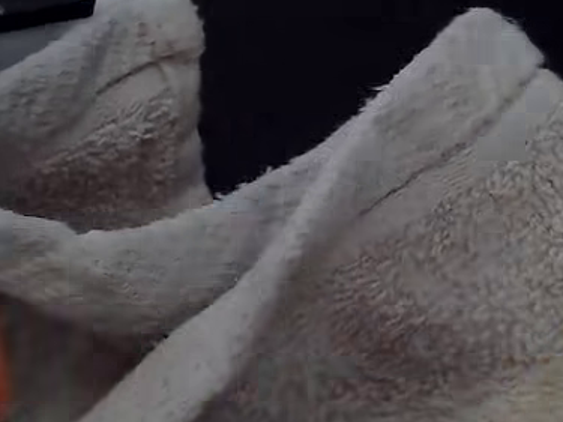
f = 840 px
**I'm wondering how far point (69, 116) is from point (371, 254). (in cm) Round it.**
5

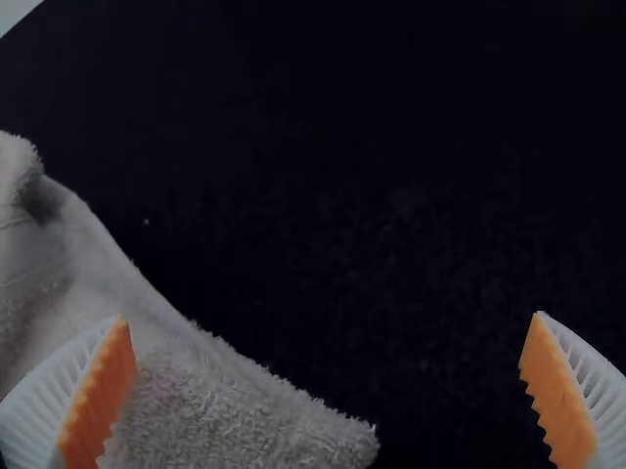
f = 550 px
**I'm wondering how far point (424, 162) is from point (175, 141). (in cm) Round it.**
11

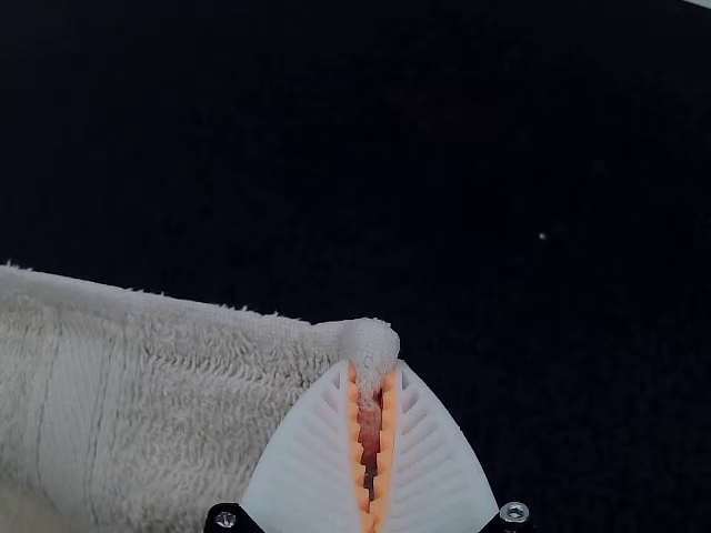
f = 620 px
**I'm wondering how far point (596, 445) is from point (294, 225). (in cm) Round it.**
18

